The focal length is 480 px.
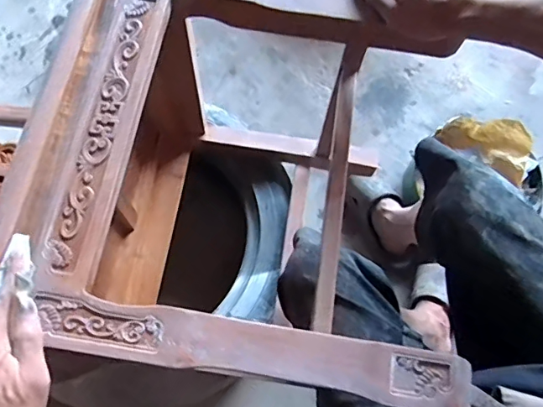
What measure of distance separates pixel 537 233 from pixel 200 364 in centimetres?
41.2

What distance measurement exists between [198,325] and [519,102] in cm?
105.1

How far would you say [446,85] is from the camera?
1181 millimetres

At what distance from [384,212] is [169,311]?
0.655 metres

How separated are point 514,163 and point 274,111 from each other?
1.773ft

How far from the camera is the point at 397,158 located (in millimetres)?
1116

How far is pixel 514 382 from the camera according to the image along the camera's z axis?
0.505 meters

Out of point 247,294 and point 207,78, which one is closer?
point 247,294

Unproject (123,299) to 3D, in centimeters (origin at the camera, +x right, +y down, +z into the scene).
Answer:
(-23.0, 14.9, 74.3)

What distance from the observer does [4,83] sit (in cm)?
116.2

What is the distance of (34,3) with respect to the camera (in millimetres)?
1253

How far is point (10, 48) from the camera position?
3.964 ft

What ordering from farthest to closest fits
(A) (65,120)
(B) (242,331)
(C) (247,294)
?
(C) (247,294) → (A) (65,120) → (B) (242,331)

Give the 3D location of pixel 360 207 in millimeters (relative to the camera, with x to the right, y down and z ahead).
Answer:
(192, 9, 1040)

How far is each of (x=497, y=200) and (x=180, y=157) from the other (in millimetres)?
526

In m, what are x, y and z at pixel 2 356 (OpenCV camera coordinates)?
(-0.197, 0.112, 0.350)

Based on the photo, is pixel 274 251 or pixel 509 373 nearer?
pixel 509 373

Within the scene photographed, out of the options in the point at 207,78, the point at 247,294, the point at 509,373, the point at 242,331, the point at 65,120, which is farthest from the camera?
the point at 207,78

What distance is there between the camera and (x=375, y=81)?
1.163 m

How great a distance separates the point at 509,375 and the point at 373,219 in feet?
1.709

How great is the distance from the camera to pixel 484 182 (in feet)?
1.898

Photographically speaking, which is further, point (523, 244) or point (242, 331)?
point (523, 244)

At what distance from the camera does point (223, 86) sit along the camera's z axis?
3.825 ft
